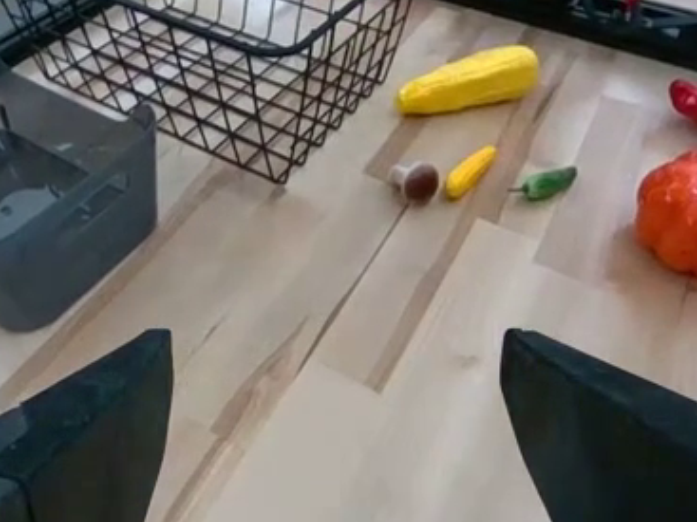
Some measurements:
**If the right side of the image is trimmed away right up to the gripper, is the yellow squash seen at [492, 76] removed?
a) yes
b) no**
a) yes

**If grasping right here misses the yellow squash, should the retry be further to the right or left in the camera view?
a) right
b) left**
a) right

